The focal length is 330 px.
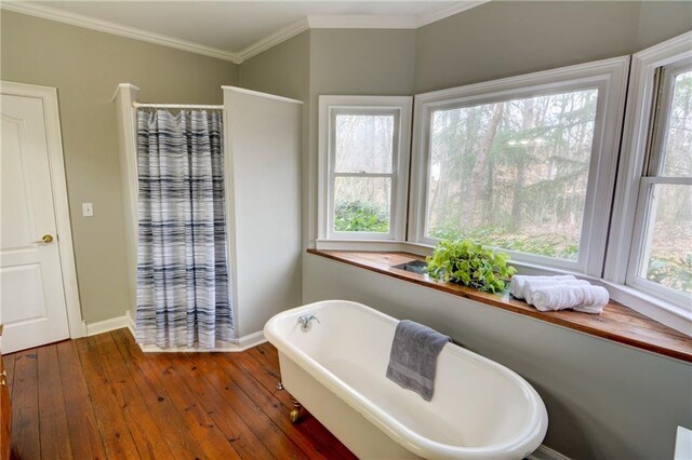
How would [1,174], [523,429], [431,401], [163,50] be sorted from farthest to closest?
[163,50] > [1,174] > [431,401] > [523,429]

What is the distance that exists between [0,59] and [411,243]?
3206mm

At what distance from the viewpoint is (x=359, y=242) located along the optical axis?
276 cm

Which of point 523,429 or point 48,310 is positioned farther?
point 48,310

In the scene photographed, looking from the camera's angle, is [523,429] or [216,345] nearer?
[523,429]

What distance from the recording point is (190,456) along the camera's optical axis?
1.67 m

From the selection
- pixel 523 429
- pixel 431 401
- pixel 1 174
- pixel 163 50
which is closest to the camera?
pixel 523 429

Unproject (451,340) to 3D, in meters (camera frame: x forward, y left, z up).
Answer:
(1.86, -0.59, -0.63)

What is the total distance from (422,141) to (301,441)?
2135 millimetres

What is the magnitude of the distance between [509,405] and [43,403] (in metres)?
2.65

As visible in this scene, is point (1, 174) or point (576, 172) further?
point (1, 174)

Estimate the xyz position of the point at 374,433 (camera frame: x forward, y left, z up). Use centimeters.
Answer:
(135, -12, -83)

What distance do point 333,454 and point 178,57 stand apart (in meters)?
3.33

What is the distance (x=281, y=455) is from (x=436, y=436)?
80 centimetres

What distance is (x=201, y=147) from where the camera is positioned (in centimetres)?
239

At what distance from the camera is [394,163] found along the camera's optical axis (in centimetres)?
266

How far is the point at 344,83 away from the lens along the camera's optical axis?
8.46 feet

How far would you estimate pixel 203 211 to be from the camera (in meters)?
2.44

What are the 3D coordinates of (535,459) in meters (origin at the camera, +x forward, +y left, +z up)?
(1.68, -0.96, -1.17)

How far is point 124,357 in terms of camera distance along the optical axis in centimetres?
252

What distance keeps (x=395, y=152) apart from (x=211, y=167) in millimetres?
1409

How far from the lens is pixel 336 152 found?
2.72m

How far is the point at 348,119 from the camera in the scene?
266cm
